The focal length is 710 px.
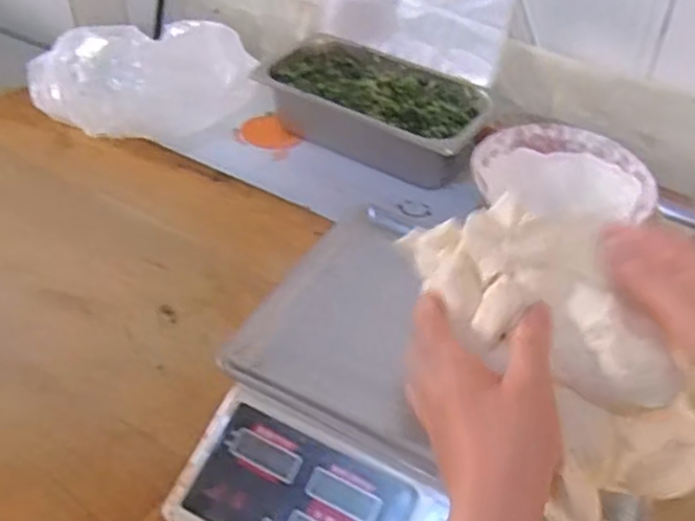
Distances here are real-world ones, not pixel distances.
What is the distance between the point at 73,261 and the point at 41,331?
0.09 m

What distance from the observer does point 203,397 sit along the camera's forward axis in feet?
2.15

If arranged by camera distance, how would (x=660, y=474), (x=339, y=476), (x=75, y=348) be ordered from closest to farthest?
(x=660, y=474), (x=339, y=476), (x=75, y=348)

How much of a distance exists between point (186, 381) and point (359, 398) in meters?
0.19

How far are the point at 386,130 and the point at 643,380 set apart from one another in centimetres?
54.3

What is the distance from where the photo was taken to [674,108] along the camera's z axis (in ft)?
2.81

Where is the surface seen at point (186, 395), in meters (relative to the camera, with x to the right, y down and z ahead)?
(-0.139, 0.118, 0.656)

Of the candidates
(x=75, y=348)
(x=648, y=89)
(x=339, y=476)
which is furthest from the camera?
(x=648, y=89)

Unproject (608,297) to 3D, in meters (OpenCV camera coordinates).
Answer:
(0.150, 0.021, 0.395)

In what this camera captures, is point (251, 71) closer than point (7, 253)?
No

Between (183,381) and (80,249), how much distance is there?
21.8 centimetres

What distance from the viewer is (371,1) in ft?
3.27

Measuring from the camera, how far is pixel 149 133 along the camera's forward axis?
0.90 metres

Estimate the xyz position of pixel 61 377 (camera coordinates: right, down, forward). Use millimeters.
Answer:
(-252, 102, 676)

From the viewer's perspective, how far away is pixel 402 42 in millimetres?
1008

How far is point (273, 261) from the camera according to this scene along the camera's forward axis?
0.76m

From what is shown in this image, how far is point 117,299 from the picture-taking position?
73.7 cm

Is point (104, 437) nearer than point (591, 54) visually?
Yes

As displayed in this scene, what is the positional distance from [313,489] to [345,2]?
2.348 ft

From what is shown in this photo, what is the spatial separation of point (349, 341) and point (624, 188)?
0.41 meters

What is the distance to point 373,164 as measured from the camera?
916 mm

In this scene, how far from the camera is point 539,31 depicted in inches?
35.79

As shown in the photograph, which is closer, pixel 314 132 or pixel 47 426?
pixel 47 426
